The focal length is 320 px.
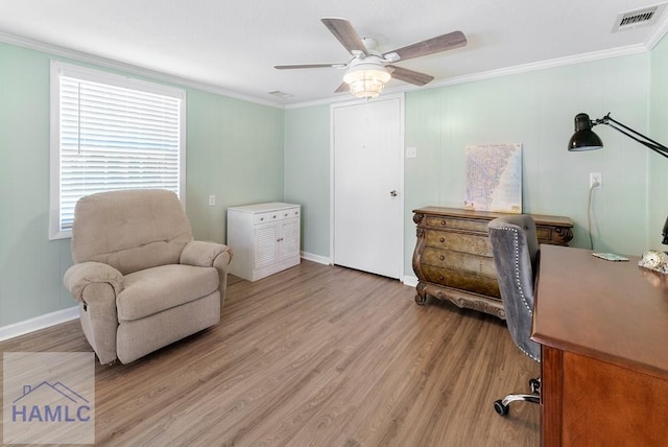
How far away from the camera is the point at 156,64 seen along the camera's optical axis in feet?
9.44

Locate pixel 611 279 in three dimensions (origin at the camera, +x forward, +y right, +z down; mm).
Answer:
(1317, 1156, 233)

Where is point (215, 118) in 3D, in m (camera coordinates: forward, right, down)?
(3.72, -1.40, -1.24)

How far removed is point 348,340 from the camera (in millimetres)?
2426

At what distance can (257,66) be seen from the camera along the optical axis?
291cm

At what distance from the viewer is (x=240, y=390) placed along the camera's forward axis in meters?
1.86

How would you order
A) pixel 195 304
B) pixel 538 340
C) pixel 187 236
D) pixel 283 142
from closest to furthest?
pixel 538 340 → pixel 195 304 → pixel 187 236 → pixel 283 142

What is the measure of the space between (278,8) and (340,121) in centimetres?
226

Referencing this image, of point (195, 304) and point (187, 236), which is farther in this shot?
point (187, 236)

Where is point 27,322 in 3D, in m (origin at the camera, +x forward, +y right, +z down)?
(2.49, -2.41, 0.78)

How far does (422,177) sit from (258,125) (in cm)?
229

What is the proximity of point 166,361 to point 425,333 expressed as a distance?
6.27ft

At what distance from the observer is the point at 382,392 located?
186 cm

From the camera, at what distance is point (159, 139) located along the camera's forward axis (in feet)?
10.6

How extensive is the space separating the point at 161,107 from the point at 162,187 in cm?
82

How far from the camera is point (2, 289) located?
238cm

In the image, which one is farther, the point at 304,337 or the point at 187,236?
the point at 187,236

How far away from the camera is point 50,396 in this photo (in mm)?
1781

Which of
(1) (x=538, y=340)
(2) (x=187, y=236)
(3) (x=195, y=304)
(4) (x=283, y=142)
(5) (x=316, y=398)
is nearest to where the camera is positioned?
(1) (x=538, y=340)

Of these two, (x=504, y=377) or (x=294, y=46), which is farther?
(x=294, y=46)

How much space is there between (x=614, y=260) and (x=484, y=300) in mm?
1166

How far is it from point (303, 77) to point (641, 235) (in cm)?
321

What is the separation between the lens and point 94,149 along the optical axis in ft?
9.08
